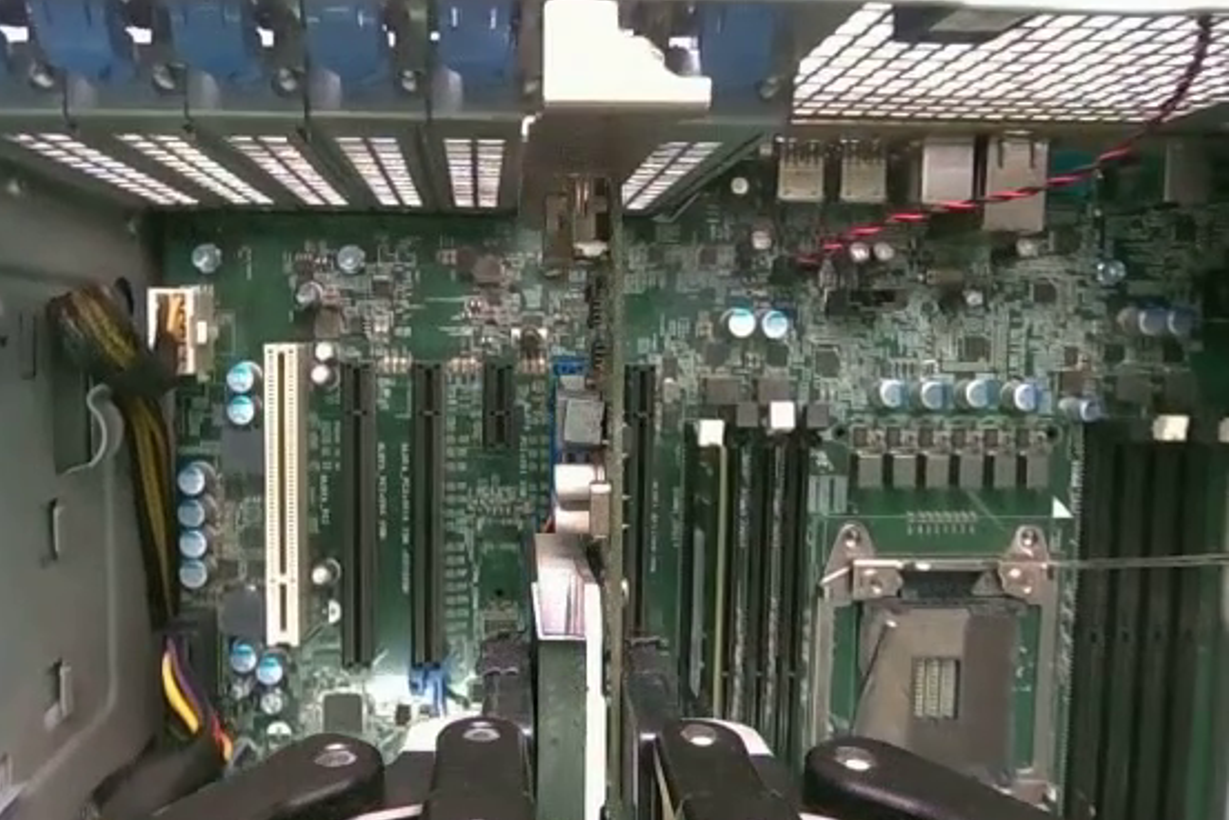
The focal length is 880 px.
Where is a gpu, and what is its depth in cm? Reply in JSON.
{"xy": [565, 747], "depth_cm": 13.3}
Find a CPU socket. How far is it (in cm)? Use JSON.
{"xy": [930, 667], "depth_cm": 26.8}
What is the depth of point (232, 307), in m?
0.253
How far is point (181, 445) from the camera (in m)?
0.256
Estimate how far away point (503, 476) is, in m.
0.260
